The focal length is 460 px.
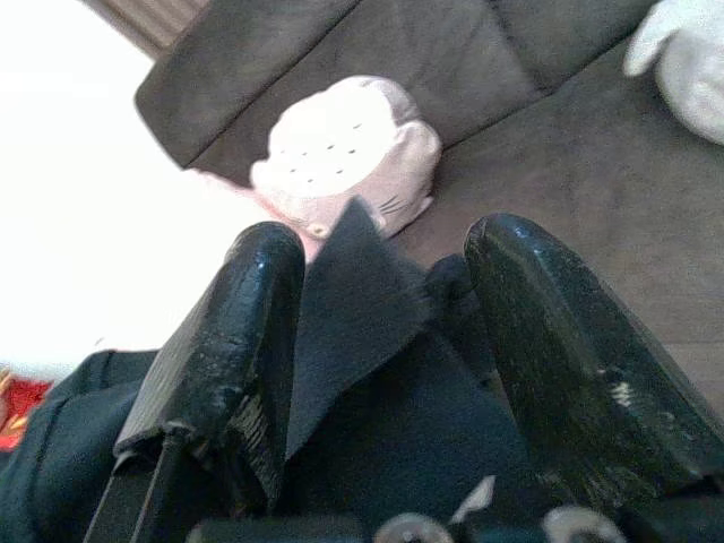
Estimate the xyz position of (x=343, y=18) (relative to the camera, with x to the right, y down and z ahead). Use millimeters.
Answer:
(-32, -421, 775)

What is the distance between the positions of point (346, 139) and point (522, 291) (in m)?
0.697

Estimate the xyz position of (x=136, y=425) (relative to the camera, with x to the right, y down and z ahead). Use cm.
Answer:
(-3.0, 2.1, 6.0)

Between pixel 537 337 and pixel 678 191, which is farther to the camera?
pixel 678 191

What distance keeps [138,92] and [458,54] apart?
0.687 m

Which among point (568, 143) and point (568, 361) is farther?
point (568, 143)

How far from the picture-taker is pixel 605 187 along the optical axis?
0.595 m

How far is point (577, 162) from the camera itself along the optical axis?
0.653 m

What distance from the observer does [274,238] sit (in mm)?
82

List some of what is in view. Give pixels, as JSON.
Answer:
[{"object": "black garment", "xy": [350, 306]}]

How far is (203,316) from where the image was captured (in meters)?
0.064

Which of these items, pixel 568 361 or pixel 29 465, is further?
pixel 29 465

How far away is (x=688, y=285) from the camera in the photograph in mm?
450

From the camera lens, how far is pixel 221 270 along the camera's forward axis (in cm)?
7.3

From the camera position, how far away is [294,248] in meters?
0.087

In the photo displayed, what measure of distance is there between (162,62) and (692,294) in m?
0.965

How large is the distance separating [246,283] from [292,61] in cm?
88.1

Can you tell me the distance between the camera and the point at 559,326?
0.212 feet
